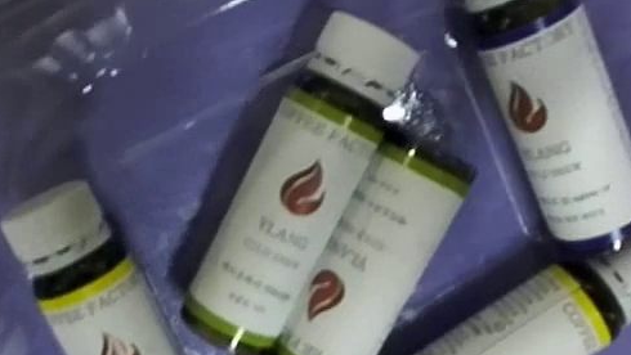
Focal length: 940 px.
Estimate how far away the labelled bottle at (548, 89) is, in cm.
20.0
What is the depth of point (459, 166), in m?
0.21
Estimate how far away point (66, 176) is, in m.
0.22
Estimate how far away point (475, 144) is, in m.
0.23
